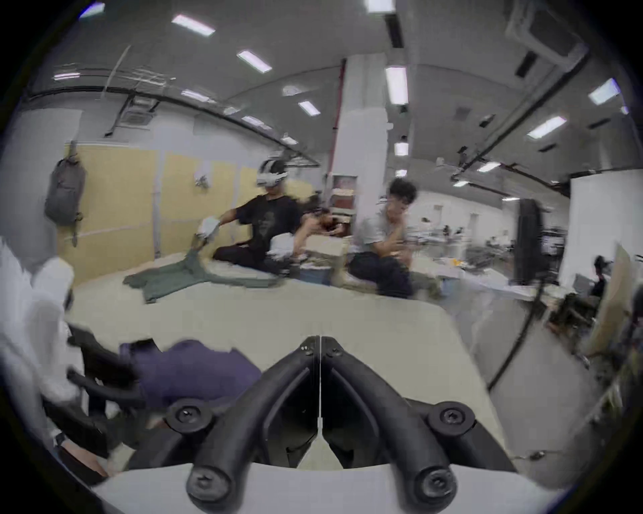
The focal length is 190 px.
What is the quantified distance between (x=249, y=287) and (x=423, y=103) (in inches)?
294.04

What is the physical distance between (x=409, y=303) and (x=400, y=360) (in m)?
0.47

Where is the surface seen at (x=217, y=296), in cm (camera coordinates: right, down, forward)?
(-47.8, 18.1, 78.0)

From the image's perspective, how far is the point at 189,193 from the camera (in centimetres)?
151.5

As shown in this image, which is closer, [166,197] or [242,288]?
[242,288]

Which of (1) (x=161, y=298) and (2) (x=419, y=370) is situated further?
(1) (x=161, y=298)

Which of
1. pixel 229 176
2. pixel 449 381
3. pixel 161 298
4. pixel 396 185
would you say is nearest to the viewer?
pixel 449 381

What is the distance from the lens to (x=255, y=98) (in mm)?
5126

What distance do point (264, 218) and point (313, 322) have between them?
882 mm

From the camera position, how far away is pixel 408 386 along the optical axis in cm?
41.7

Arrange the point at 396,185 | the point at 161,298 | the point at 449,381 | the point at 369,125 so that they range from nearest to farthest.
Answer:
the point at 449,381
the point at 161,298
the point at 396,185
the point at 369,125

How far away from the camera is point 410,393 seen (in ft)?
1.28

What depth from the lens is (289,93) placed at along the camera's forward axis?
4.64m

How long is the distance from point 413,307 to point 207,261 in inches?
53.20

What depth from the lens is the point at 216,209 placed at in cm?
186.4

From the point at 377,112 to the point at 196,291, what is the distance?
4588 millimetres

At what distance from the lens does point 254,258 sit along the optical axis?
1.25 m

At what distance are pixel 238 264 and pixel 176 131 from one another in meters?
8.39

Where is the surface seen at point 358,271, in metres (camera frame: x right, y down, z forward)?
(0.266, 0.101, 1.356)

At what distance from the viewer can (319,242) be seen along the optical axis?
97.84 inches

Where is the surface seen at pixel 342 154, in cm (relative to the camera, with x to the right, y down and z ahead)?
(46.5, -230.7, 384.3)

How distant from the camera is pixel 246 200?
2279mm

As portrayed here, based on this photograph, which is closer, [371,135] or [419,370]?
[419,370]
